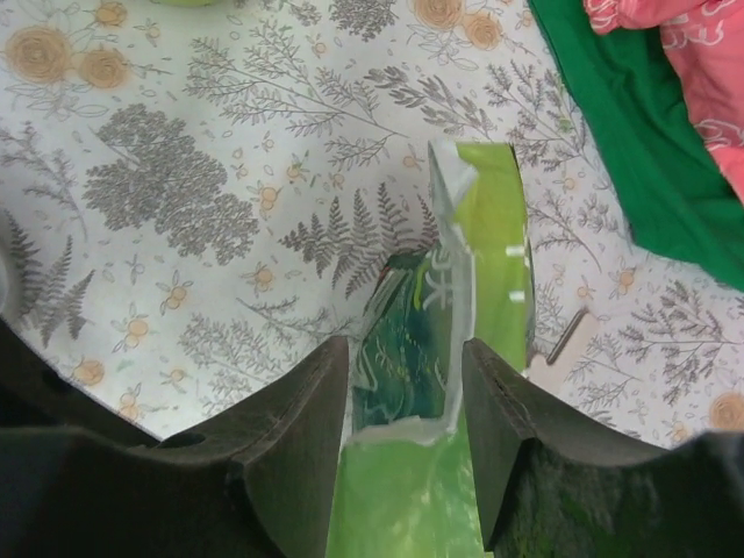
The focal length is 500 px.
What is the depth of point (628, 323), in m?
0.422
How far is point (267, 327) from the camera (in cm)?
36.8
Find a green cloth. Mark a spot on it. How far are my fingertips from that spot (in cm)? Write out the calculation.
Where the fingertips would meet: pixel (404, 347), depth ~ 14.9 cm
Green cloth: pixel (680, 204), depth ~ 39.6 cm
Forward = object depth - fingertip depth = 39.6 - 14.9 = 24.7 cm
Right of the fingertips ~ 21.8 cm
Down from the fingertips ~ -8.2 cm
Total distance = sqrt(forward**2 + right**2 + down**2) = sqrt(24.7**2 + 21.8**2 + (-8.2)**2) = 33.9 cm
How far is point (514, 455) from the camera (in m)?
0.076
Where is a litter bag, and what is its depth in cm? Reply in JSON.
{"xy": [451, 297], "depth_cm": 21.4}
